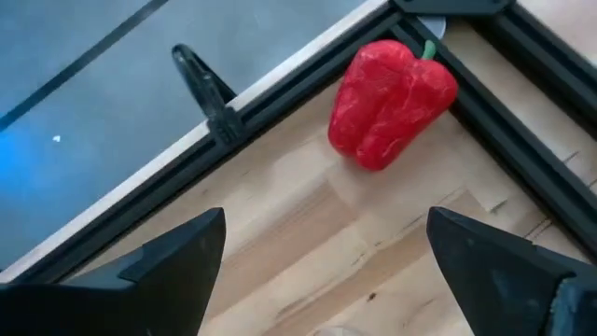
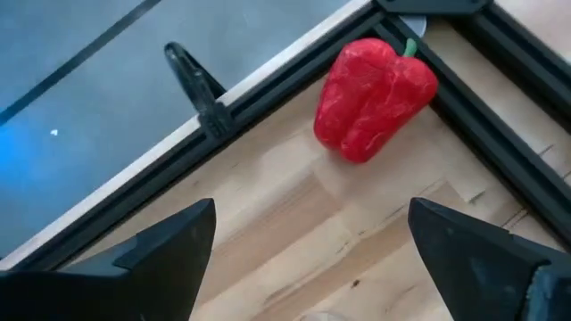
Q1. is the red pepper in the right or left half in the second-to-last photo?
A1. Right

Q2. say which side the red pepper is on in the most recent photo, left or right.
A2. Right

